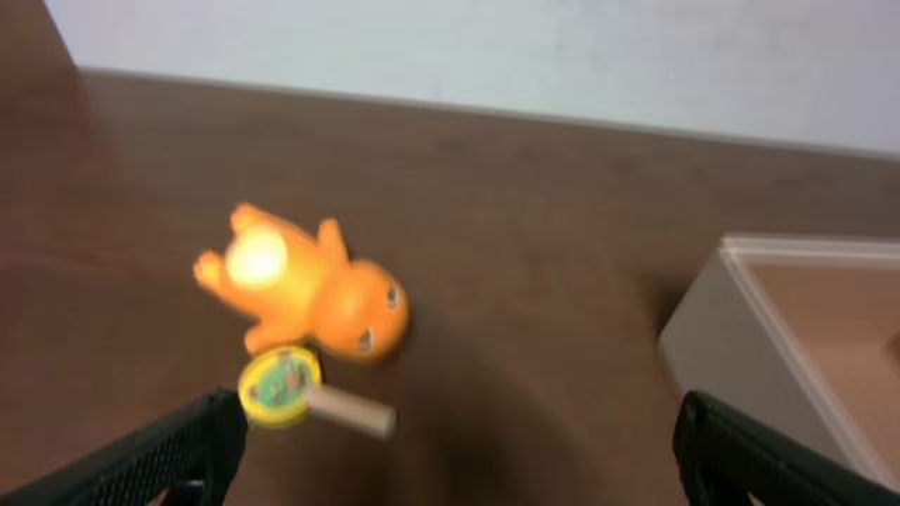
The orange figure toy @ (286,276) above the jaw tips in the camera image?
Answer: Yes
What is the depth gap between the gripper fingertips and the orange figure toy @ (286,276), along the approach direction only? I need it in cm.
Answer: 17.9 cm
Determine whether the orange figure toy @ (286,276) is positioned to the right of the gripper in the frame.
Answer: No
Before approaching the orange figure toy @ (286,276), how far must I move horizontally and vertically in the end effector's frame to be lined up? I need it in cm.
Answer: Left: 10.4 cm / down: 6.6 cm
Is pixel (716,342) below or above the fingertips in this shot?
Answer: Above
